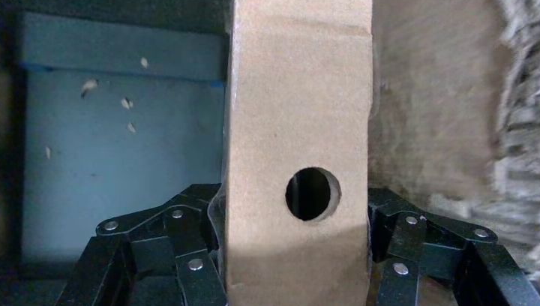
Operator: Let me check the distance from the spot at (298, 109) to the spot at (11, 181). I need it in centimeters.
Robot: Approximately 28.0 centimeters.
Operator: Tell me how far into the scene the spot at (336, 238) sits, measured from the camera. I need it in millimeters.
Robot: Approximately 115 millimeters.
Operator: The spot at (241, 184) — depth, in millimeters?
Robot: Approximately 110 millimeters.
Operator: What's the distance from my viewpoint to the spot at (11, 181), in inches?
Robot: Approximately 10.7 inches.
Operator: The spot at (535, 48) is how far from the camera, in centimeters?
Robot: Approximately 10.5 centimeters.
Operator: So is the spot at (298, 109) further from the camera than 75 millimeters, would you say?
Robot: Yes.
